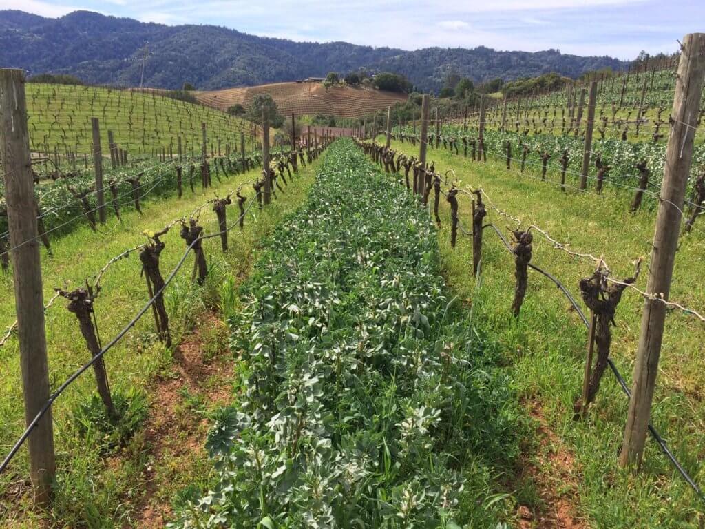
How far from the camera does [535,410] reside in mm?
4398

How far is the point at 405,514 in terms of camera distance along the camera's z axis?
7.99ft

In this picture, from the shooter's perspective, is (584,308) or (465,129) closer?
(584,308)

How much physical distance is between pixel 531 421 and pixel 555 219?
7.67 meters

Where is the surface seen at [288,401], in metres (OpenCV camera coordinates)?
(-0.46, 0.99, 3.34)

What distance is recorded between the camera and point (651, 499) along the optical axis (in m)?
3.19

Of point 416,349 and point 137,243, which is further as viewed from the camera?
point 137,243

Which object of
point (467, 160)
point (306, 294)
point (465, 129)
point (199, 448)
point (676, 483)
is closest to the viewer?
point (676, 483)

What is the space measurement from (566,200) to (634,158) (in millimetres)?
2969

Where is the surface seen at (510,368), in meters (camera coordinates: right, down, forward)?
(1.69, 1.12, 4.95)

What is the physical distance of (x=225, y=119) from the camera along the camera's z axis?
75.4 metres

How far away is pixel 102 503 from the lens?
3396 millimetres

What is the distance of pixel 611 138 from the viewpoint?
21359mm

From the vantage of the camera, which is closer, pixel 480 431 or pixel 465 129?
pixel 480 431

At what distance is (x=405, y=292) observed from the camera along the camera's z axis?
481cm

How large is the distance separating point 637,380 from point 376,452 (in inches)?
78.3

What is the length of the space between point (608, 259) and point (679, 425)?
4.51 m

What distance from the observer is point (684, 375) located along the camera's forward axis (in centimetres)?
469

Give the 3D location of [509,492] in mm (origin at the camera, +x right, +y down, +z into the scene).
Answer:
(1194, 1728, 3510)

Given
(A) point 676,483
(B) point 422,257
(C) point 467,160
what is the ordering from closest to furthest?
(A) point 676,483 < (B) point 422,257 < (C) point 467,160

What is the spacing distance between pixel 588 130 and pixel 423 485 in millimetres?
12472

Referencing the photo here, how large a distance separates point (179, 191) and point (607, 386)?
60.2ft

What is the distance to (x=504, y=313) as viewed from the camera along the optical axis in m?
5.93
